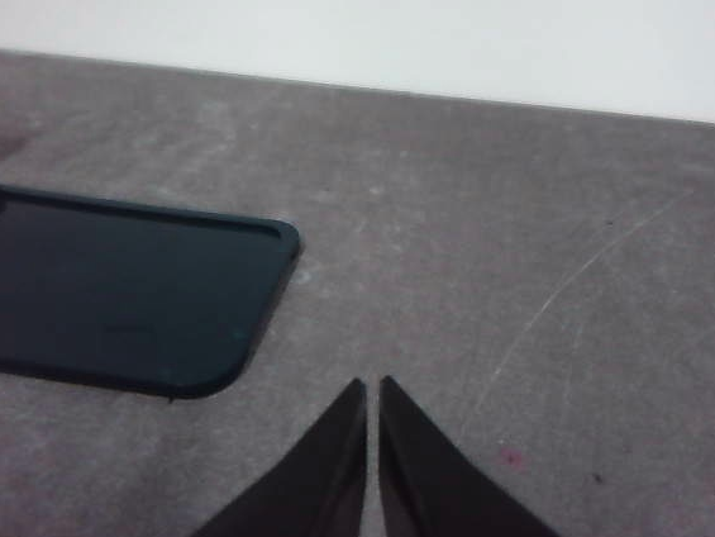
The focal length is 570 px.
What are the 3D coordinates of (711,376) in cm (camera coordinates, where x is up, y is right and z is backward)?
(-5.8, 19.0, -30.5)

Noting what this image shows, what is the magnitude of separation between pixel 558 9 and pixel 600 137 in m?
0.151

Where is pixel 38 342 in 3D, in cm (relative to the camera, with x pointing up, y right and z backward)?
(-3.7, -16.1, -29.4)

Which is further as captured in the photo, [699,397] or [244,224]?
[244,224]

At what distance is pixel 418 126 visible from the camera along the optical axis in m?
0.604

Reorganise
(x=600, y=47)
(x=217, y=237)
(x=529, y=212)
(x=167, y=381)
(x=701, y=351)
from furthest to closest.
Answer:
1. (x=600, y=47)
2. (x=529, y=212)
3. (x=217, y=237)
4. (x=701, y=351)
5. (x=167, y=381)

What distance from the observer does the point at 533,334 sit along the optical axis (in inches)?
12.82

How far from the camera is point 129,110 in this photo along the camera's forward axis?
22.96 inches

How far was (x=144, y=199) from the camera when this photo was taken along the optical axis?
43.3 cm

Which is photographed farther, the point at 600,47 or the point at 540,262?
the point at 600,47

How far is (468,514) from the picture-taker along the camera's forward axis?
0.239 ft

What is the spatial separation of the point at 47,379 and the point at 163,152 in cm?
27.4

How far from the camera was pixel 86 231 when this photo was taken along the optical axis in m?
0.385

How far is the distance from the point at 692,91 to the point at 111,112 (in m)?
0.637

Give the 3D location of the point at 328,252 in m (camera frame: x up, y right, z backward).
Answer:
(0.011, -0.020, -0.386)

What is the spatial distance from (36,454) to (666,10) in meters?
0.694

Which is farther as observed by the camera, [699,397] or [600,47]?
[600,47]

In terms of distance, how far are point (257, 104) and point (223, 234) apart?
28.3cm

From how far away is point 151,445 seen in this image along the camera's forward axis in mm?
250

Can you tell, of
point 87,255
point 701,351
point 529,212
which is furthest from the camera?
point 529,212

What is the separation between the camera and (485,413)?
0.901 feet

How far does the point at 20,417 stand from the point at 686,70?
0.706 meters

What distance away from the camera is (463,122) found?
0.621 meters
